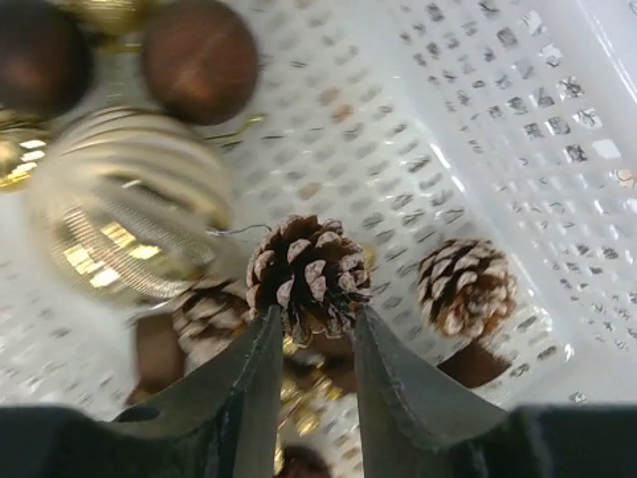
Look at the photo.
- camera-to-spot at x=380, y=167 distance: 236 mm
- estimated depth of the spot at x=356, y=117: 233 mm
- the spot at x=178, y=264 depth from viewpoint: 191 mm
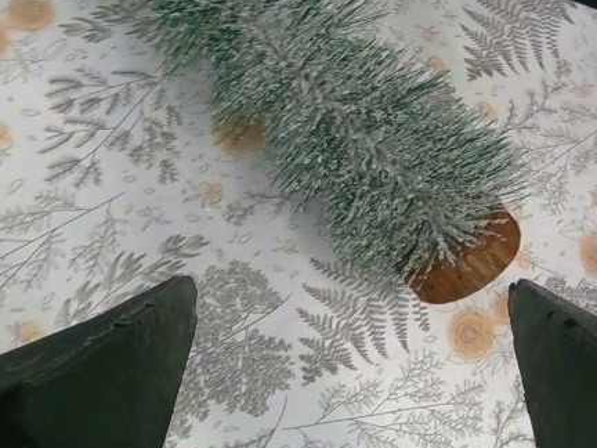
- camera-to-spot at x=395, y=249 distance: 336 mm
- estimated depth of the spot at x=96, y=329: 106 mm
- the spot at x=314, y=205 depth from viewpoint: 405 mm
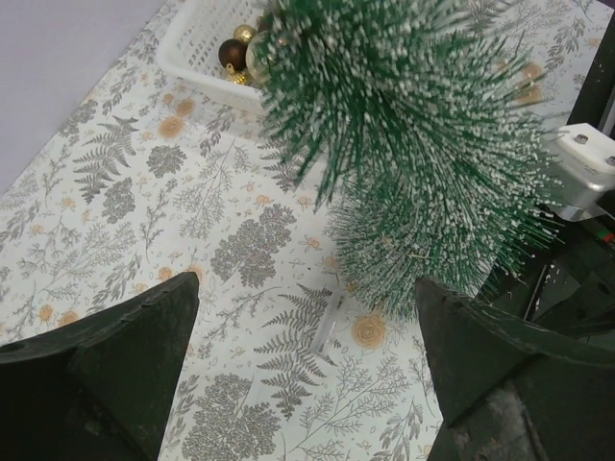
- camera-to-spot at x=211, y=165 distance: 553 mm
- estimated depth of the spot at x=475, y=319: 97 mm
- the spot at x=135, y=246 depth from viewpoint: 522 mm
